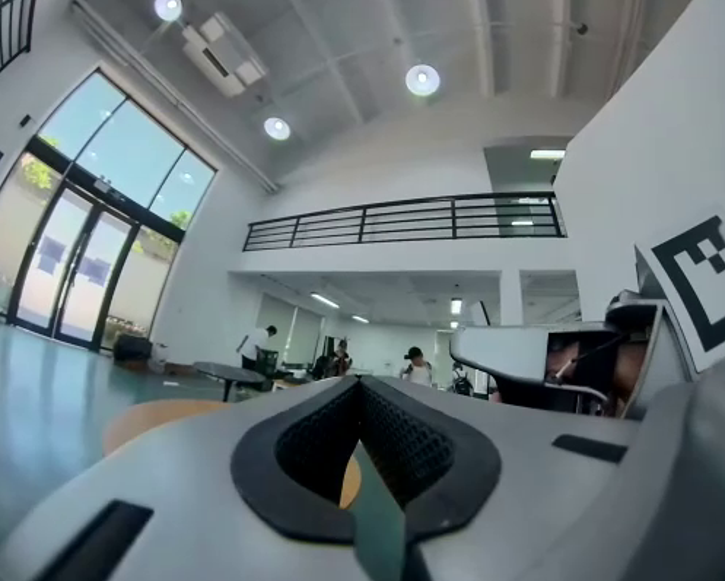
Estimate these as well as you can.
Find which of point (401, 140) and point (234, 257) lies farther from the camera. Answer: Measured from the camera, the farther of point (401, 140) and point (234, 257) is point (234, 257).
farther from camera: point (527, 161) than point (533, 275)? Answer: Yes
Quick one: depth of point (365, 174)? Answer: The camera's distance to point (365, 174) comes out to 395 cm.
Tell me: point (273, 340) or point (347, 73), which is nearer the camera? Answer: Of point (273, 340) and point (347, 73), the shallower in depth is point (347, 73).
